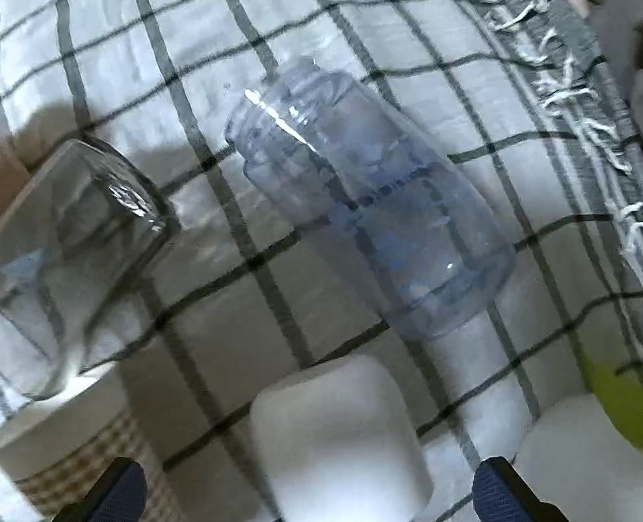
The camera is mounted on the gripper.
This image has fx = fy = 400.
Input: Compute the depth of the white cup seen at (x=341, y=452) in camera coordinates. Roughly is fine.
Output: It's about 13 cm away.
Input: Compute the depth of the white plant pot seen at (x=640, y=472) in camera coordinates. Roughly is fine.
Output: It's about 12 cm away.
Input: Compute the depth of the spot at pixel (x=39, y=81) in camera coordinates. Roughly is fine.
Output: It's about 18 cm away.
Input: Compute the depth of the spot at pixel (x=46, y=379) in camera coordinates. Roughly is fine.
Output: It's about 12 cm away.
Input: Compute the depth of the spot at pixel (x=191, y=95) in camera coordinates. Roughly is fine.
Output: It's about 20 cm away.
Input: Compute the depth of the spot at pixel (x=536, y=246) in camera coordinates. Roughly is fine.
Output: It's about 23 cm away.
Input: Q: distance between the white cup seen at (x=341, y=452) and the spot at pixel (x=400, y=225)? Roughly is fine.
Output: My estimate is 9 cm.
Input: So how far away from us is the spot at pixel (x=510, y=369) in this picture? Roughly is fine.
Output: I'd say 22 cm.
